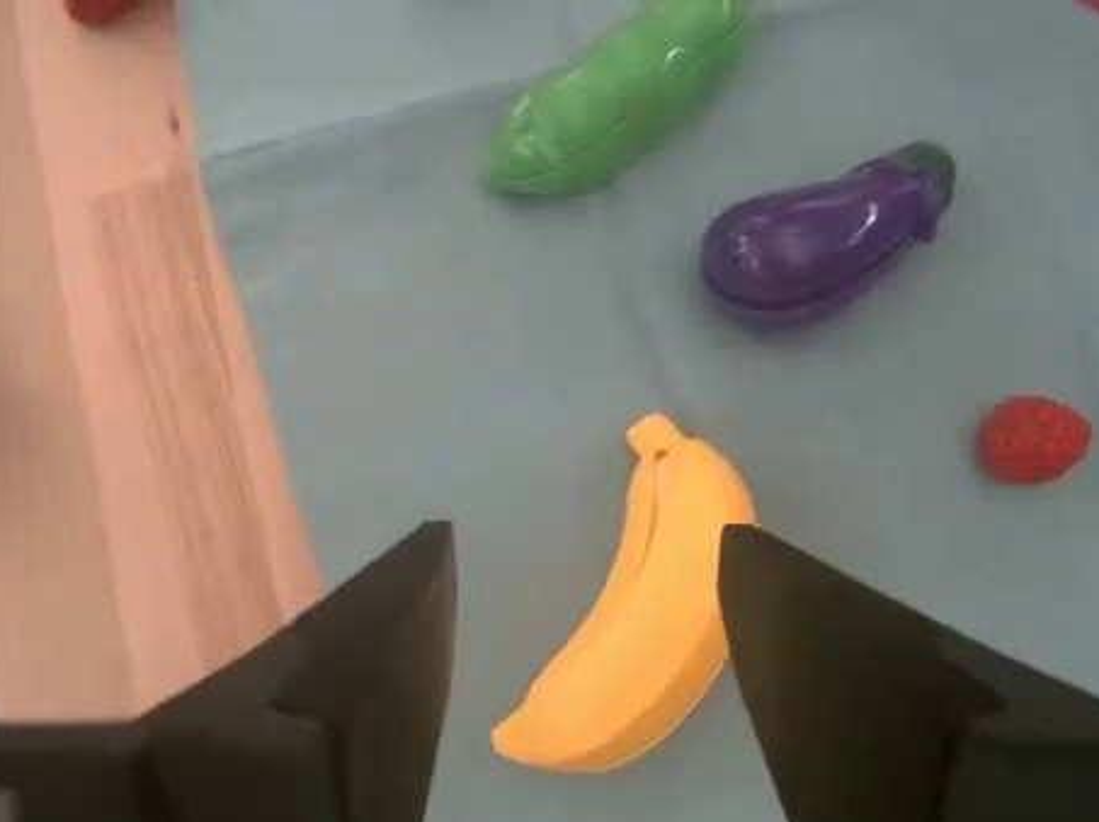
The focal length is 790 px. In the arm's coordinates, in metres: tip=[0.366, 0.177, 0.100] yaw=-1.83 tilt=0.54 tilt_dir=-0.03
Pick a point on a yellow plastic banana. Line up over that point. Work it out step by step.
Yellow plastic banana: at (622, 636)
Going straight down, the gripper lands at: (616, 567)
Gap right in the picture ≈ 0.001 m
Gap up in the picture ≈ -0.015 m
Picture right, in the arm's axes = (cos(yaw), sin(yaw)) = (cos(-1.83), sin(-1.83)) = (-0.256, -0.967)
Picture up, in the arm's axes = (-sin(yaw), cos(yaw)) = (0.967, -0.256)
Move = gap right × picture right + gap up × picture up = 0.001 × (-0.256, -0.967) + (-0.015) × (0.967, -0.256) = (-0.015, 0.003) m
Target = tip + move = (0.366, 0.177) + (-0.015, 0.003) = (0.351, 0.180) m
Distance to move = √((-0.015)² + 0.003²) = 0.015 m
Lined up before the move (within 0.02 m)? 0.015 < 0.02, so yes
